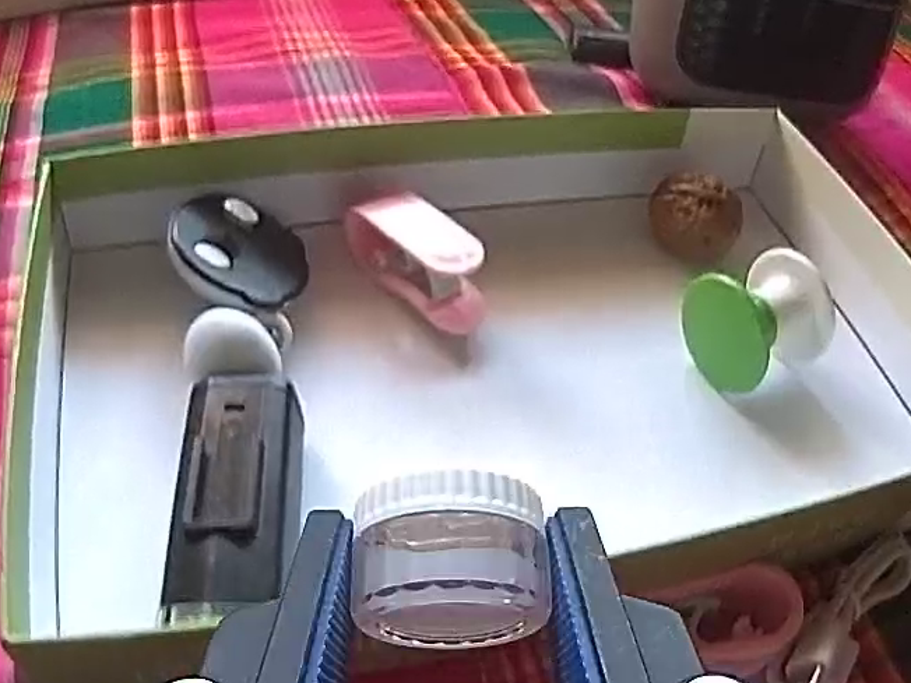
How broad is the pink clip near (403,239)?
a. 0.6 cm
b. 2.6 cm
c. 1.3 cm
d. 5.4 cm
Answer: b
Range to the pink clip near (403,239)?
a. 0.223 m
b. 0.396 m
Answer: a
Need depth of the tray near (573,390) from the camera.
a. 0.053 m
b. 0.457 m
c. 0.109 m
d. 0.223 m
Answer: d
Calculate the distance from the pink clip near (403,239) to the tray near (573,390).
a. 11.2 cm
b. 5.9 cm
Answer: b
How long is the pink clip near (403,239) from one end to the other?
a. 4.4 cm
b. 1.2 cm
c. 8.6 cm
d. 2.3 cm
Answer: a
